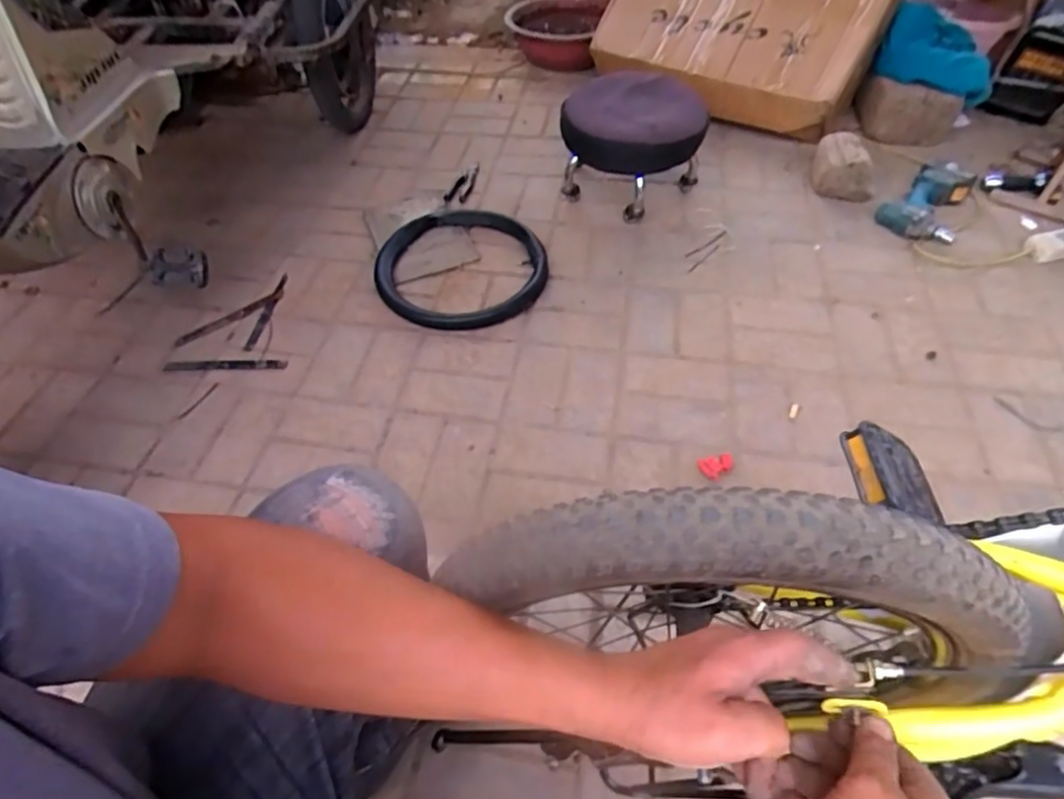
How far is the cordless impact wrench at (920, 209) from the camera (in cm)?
132.9
